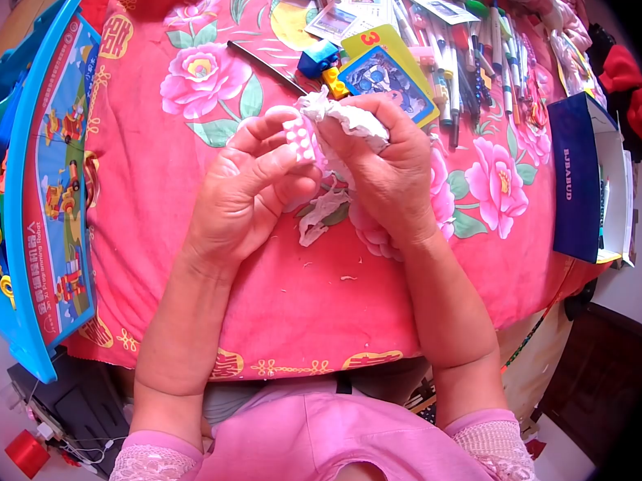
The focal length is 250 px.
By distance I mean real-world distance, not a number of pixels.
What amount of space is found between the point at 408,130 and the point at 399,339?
216 millimetres

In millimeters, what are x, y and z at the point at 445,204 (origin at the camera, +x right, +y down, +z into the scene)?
(130, -35, 235)

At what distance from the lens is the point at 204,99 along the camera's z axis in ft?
0.663

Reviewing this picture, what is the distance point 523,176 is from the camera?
0.243m

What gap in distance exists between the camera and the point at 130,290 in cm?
21.5

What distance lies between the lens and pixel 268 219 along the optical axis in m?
0.195

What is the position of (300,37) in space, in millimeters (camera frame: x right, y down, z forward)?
(-15, -222, 208)

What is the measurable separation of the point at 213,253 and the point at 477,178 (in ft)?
0.885

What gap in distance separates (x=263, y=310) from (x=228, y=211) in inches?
4.51

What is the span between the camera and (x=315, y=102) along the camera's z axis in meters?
0.148

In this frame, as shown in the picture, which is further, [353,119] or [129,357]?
[129,357]

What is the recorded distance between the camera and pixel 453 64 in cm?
20.0

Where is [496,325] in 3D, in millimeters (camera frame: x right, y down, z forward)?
(256, 122, 281)

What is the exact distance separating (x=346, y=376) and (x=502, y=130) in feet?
1.492

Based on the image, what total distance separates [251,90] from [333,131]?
11.5 centimetres

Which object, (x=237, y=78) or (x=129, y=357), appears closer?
(x=237, y=78)

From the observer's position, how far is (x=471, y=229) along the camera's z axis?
241mm

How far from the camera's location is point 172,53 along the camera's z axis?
187 millimetres

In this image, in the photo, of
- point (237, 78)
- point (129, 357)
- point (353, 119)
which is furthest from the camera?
point (129, 357)

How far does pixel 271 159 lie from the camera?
15.3 cm

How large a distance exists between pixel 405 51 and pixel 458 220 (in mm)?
185

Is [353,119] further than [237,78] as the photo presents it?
No

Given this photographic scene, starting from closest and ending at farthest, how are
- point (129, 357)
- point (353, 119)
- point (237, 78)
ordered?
1. point (353, 119)
2. point (237, 78)
3. point (129, 357)
